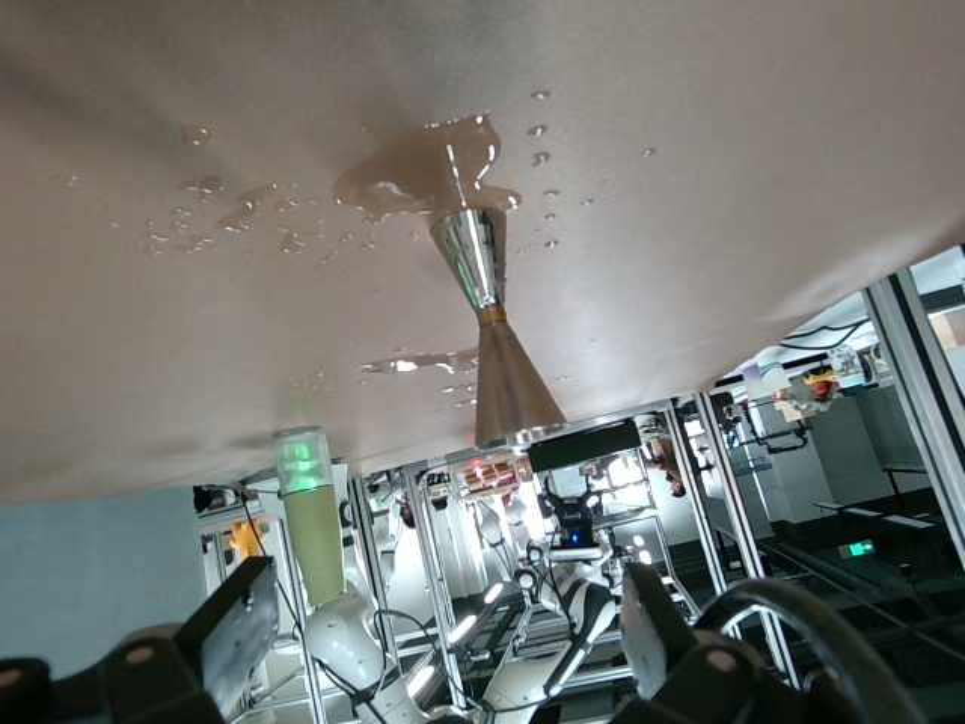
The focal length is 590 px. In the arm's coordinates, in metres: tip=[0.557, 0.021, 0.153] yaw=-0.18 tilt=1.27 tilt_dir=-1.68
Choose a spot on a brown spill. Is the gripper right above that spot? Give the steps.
Brown spill: pixel (430, 172)
Where the gripper would land: (337, 104)
Error right in the image: about 0.026 m
Error up in the image: about -0.055 m
Image right, in the arm's axes = (cos(yaw), sin(yaw)) = (cos(-0.18), sin(-0.18)) = (0.984, -0.179)
Image up, in the arm's axes = (-sin(yaw), cos(yaw)) = (0.179, 0.984)
Move = error right * image right + error up * image up = 0.026 * (0.984, -0.179) + (-0.055) * (0.179, 0.984) = (0.016, -0.059) m
Goal = tip + move = (0.557, 0.021) + (0.016, -0.059) = (0.573, -0.038) m
Distance to move = sqrt(0.016^2 + (-0.059)^2) = 0.061 m
Lined up (within 0.02 m)? 0.061 >= 0.02, so no
